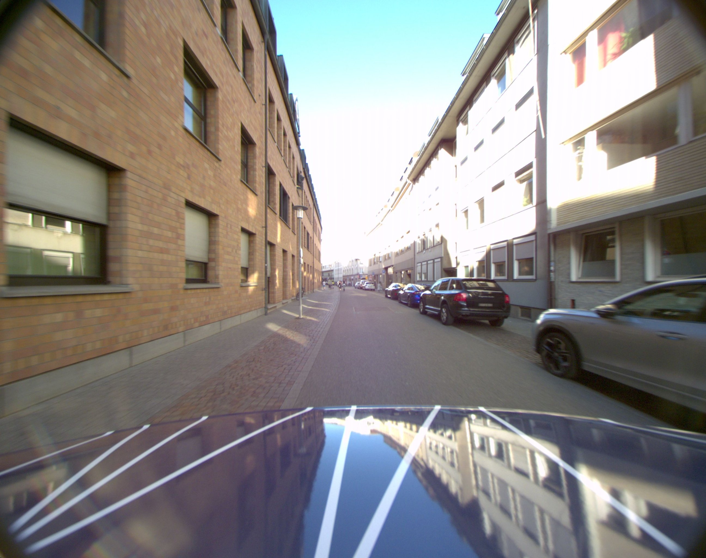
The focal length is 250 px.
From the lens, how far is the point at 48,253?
12.1 ft

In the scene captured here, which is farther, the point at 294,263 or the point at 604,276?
the point at 294,263

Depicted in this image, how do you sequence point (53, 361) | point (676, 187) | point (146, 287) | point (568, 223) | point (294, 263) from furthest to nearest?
point (294, 263), point (568, 223), point (676, 187), point (146, 287), point (53, 361)

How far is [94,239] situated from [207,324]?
3.20 meters

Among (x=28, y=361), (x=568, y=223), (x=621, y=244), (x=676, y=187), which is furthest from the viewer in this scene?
(x=568, y=223)

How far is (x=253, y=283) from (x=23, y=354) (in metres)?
7.30

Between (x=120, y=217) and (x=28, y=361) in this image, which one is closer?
(x=28, y=361)

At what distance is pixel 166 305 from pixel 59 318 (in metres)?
1.90

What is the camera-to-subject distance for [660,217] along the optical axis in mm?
5294

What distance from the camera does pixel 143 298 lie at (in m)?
4.73

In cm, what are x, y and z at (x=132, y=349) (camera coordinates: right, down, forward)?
(-402, 123, 450)

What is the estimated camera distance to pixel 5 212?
308 cm

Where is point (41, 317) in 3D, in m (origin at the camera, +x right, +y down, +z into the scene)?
(-4.02, 0.46, 3.18)

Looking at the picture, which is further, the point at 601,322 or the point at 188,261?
the point at 188,261

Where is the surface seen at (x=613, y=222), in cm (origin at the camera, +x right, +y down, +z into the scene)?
(617, -141, 590)

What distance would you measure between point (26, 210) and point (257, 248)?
728cm

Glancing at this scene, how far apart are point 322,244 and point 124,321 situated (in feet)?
157

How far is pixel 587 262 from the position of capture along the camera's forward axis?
7.53 meters

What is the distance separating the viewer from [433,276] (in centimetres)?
1959

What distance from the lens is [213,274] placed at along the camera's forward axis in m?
7.28

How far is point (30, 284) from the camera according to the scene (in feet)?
11.4

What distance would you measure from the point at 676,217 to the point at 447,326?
221 inches

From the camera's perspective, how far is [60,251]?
12.5ft
